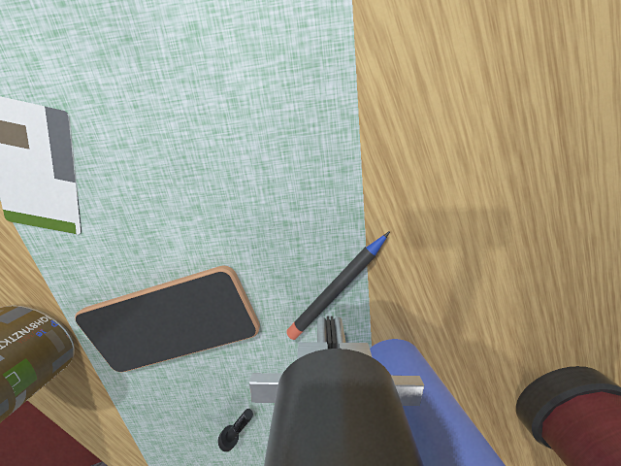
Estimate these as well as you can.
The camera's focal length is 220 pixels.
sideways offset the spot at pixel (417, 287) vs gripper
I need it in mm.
Around 75 mm to the right.
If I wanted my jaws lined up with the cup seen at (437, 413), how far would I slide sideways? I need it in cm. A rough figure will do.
Something like 6 cm to the right.
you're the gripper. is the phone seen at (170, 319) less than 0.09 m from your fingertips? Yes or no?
no
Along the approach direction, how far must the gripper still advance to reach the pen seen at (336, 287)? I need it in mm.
Roughly 19 mm ahead of the tips.
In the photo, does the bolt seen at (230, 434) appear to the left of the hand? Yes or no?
yes
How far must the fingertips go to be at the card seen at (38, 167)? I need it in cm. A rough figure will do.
It's 23 cm.
